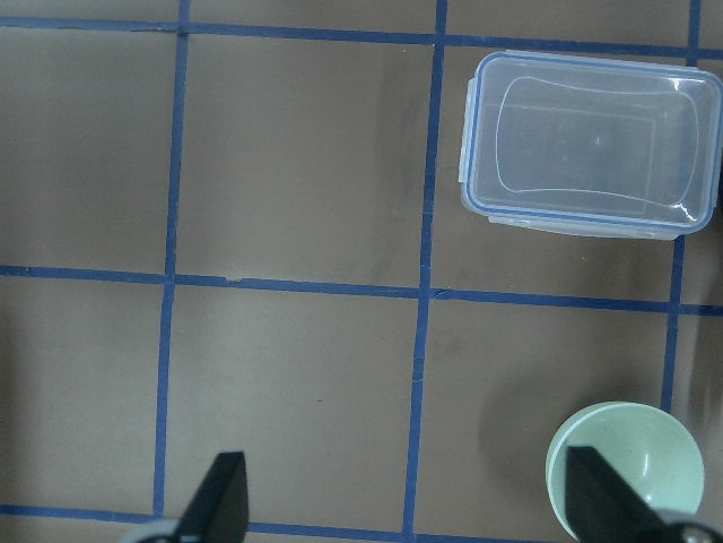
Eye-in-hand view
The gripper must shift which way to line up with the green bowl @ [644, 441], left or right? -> right
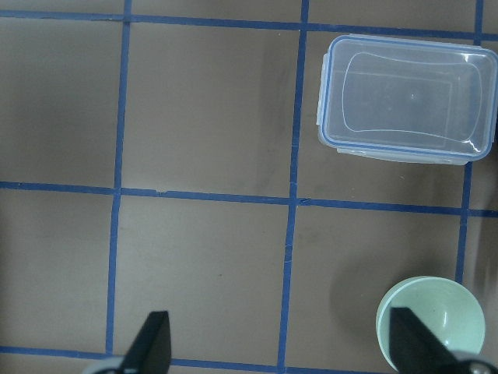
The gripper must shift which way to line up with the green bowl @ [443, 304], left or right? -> right
